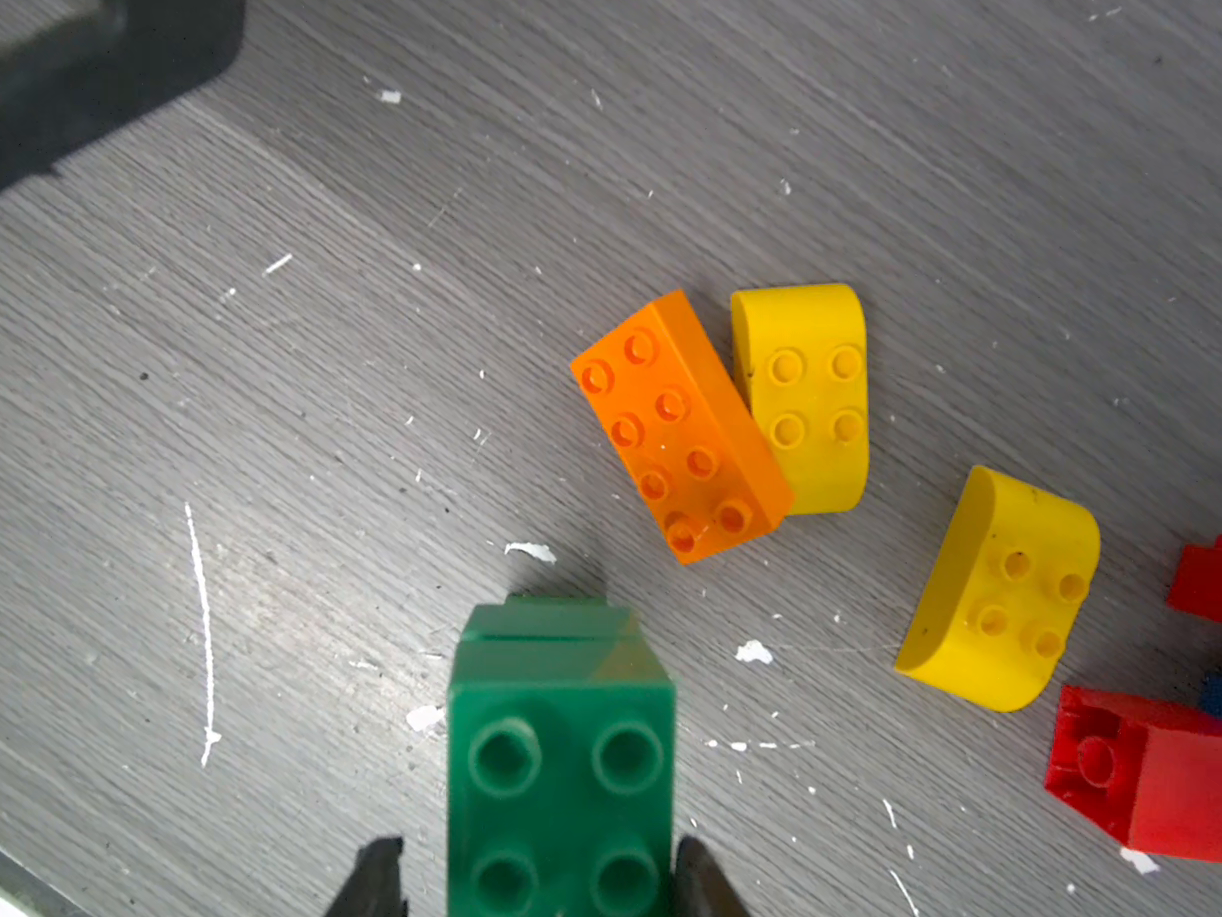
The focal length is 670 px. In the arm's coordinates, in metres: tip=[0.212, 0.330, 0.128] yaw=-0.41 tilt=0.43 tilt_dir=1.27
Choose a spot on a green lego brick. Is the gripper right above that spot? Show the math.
Green lego brick: at (558, 708)
Where the gripper would land: (551, 870)
Error right in the image ~ 0.001 m
Error up in the image ~ 0.025 m
Image right, in the arm's axes = (cos(yaw), sin(yaw)) = (cos(-0.41), sin(-0.41)) = (0.917, -0.399)
Image up, in the arm's axes = (-sin(yaw), cos(yaw)) = (0.399, 0.917)
Move = error right * image right + error up * image up = 0.001 * (0.917, -0.399) + 0.025 * (0.399, 0.917) = (0.011, 0.023) m
Target = tip + move = (0.212, 0.330) + (0.011, 0.023) = (0.223, 0.353) m
Distance to move = sqrt(0.011**2 + 0.023**2) = 0.025 m
Lined up (within 0.02 m)? 0.025 >= 0.02, so no
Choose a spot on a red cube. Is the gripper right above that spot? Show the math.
Red cube: at (1172, 778)
Where the gripper would land: (551, 870)
Error right in the image ~ 0.159 m
Error up in the image ~ -0.022 m, ignoring height (the point only appears above the landing spot because of the viewpoint)
Image right, in the arm's axes = (cos(yaw), sin(yaw)) = (cos(-0.41), sin(-0.41)) = (0.917, -0.399)
Image up, in the arm's axes = (-sin(yaw), cos(yaw)) = (0.399, 0.917)
Move = error right * image right + error up * image up = 0.159 * (0.917, -0.399) + (-0.022) * (0.399, 0.917) = (0.137, -0.084) m
Target = tip + move = (0.212, 0.330) + (0.137, -0.084) = (0.349, 0.246) m
Distance to move = sqrt(0.137**2 + (-0.084)**2) = 0.161 m
Lined up (within 0.02 m)? 0.161 >= 0.02, so no
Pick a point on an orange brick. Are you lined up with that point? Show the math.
Orange brick: at (652, 378)
Where the gripper would land: (551, 870)
Error right in the image ~ 0.022 m
Error up in the image ~ 0.075 m
Image right, in the arm's axes = (cos(yaw), sin(yaw)) = (cos(-0.41), sin(-0.41)) = (0.917, -0.399)
Image up, in the arm's axes = (-sin(yaw), cos(yaw)) = (0.399, 0.917)
Move = error right * image right + error up * image up = 0.022 * (0.917, -0.399) + 0.075 * (0.399, 0.917) = (0.050, 0.060) m
Target = tip + move = (0.212, 0.330) + (0.050, 0.060) = (0.262, 0.390) m
Distance to move = sqrt(0.050**2 + 0.060**2) = 0.078 m
Lined up (within 0.02 m)? 0.078 >= 0.02, so no
